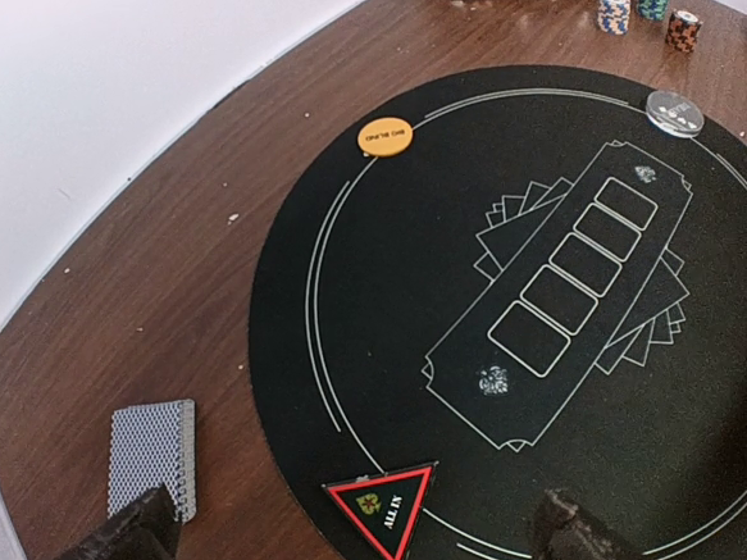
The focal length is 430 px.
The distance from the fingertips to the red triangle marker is fourteen centimetres.
